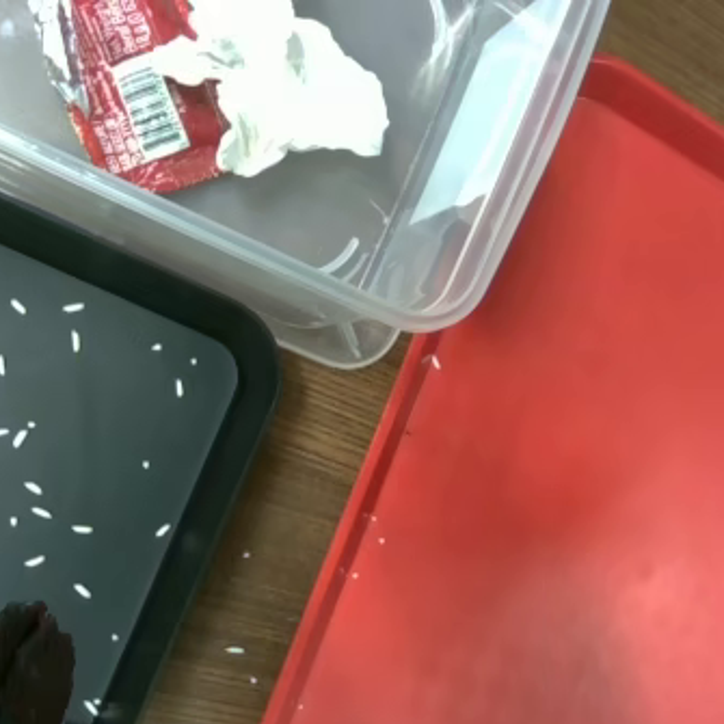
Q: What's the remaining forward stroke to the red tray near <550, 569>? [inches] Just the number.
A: 7
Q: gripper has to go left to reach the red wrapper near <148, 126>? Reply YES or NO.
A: YES
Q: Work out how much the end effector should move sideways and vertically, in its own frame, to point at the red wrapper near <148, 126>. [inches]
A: left: 4, up: 2
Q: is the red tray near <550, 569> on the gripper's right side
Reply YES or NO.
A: YES
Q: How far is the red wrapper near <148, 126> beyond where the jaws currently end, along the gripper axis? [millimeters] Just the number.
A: 188
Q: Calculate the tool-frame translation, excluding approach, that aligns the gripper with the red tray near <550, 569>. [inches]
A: right: 3, down: 5
